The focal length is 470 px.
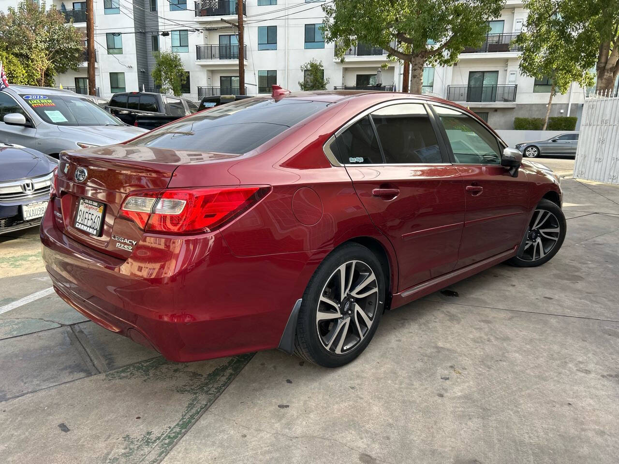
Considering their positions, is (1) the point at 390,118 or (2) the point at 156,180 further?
(1) the point at 390,118

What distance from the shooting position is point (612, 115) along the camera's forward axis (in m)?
10.8

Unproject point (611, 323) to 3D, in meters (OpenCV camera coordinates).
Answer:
(2.20, 0.66, 3.43)

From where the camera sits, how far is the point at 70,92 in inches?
326

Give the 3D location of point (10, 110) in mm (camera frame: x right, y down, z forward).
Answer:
(-4608, -1866, 7246)

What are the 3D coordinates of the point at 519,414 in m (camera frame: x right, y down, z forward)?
(1.04, 0.91, 2.34)

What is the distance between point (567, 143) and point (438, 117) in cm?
2206

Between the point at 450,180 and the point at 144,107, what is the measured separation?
495 inches

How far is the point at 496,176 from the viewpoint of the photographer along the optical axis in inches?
145

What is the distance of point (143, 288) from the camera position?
2043 mm

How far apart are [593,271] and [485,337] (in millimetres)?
2174

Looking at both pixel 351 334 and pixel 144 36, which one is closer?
pixel 351 334

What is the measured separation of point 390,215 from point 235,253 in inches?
41.8

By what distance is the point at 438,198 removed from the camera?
308cm

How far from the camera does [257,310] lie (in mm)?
2201

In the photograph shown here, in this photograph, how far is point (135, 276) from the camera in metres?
2.07

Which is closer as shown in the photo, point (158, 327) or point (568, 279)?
point (158, 327)

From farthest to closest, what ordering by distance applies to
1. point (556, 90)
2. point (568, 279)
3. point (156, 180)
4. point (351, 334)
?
point (556, 90) → point (568, 279) → point (351, 334) → point (156, 180)

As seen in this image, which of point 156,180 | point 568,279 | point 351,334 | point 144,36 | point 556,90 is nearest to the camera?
point 156,180

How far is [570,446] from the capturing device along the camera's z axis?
6.95ft

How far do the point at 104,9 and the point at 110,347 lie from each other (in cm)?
3819

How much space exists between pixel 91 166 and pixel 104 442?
51.4 inches

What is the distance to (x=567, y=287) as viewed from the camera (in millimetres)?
4137
